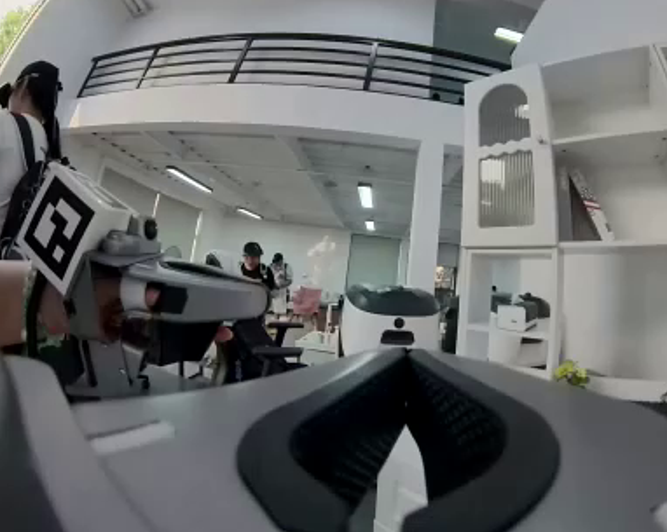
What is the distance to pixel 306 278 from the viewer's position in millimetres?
6106

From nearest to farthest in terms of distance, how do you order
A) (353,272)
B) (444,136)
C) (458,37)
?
(444,136), (458,37), (353,272)

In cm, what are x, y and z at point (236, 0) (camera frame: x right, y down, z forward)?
(-177.7, -383.2, 287.0)

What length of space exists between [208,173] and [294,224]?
2170 mm

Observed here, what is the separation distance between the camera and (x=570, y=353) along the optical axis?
1166 millimetres

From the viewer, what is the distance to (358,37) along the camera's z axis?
2424 millimetres

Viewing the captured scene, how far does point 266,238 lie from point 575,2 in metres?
6.523

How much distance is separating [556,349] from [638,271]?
780 millimetres

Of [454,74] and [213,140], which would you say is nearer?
[454,74]

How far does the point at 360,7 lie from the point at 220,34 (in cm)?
199.0

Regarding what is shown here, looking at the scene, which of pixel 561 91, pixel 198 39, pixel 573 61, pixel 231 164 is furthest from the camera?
pixel 231 164

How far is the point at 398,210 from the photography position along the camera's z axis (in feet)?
15.469

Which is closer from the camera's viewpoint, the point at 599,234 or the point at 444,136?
the point at 599,234

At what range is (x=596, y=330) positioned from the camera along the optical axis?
95.6 cm

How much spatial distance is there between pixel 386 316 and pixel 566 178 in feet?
3.249

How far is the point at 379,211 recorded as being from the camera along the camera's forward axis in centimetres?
481.3

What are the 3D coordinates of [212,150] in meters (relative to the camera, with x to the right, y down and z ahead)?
(-1.942, -1.685, 3.843)

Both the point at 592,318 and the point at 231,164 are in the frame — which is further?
the point at 231,164

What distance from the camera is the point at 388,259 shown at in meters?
5.324

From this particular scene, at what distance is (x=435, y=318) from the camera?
131.7 cm

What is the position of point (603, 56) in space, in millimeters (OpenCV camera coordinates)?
(802, -643, 373)

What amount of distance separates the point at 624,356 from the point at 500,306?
0.878 metres

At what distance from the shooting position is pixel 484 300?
33.24 inches
